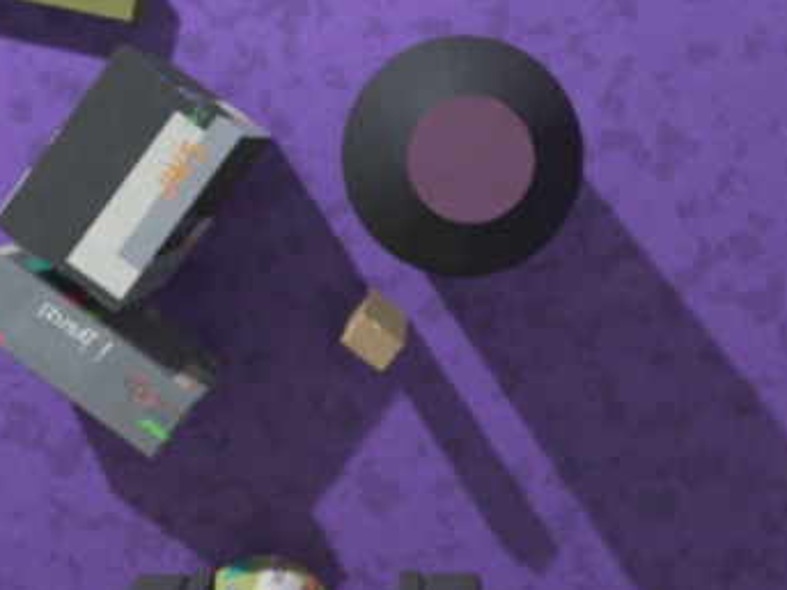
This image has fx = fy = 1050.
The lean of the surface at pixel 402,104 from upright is 36°.
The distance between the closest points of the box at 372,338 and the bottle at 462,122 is 2.4 cm.
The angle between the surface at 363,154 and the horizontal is 54°.
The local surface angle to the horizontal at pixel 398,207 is 54°.
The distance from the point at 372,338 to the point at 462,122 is 10.8 cm.
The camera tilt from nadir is 8°.
